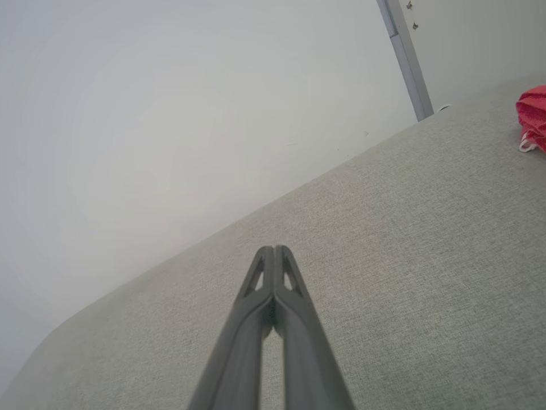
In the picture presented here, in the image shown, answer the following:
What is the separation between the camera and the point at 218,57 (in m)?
0.52

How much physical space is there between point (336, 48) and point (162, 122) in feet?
1.21

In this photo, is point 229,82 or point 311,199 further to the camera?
point 229,82

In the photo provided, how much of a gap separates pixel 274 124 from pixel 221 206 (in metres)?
0.22

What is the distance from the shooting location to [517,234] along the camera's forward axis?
0.19 m

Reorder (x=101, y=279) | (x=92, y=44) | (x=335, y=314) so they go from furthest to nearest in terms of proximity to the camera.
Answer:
(x=101, y=279) → (x=92, y=44) → (x=335, y=314)

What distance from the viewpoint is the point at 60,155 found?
0.56 meters

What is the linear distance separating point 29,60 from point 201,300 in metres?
0.53

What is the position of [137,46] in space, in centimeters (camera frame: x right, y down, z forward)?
(-24.5, -28.6, 49.5)

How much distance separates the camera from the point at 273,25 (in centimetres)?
49.8

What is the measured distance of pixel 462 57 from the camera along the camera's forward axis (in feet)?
1.78

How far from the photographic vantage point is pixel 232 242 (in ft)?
1.34

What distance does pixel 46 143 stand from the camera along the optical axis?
54.7 centimetres

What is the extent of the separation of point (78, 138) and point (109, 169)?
0.08 m

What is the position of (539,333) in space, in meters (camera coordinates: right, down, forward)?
(0.145, 0.070, 0.146)

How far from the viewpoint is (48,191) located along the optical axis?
0.58m

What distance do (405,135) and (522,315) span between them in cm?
28.8

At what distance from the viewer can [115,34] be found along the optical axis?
0.48 metres

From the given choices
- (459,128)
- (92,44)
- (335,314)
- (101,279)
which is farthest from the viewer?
(101,279)

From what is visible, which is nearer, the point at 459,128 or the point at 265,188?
the point at 459,128

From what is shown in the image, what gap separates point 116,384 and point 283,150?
0.48m

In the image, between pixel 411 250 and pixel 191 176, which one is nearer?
pixel 411 250

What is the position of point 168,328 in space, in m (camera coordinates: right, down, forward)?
(-0.123, 0.146, 0.327)
